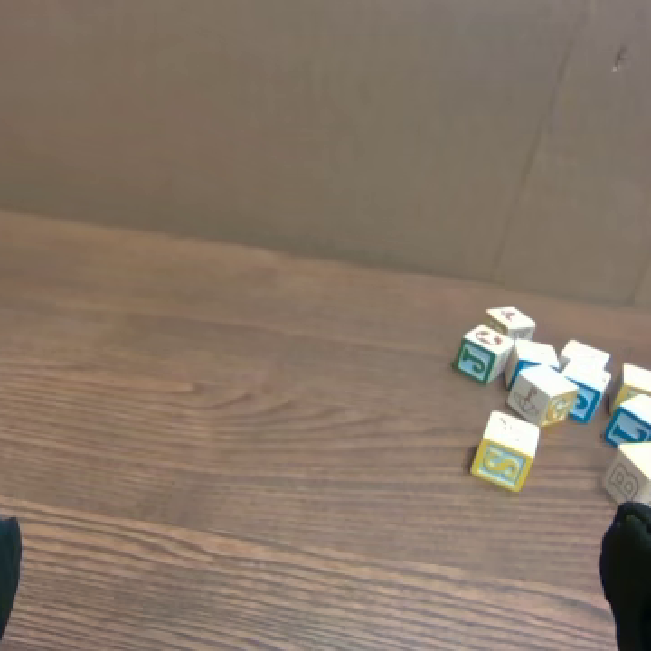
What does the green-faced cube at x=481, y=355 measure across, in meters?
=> 0.035 meters
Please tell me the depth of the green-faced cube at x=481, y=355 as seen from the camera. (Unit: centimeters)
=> 43.7 centimeters
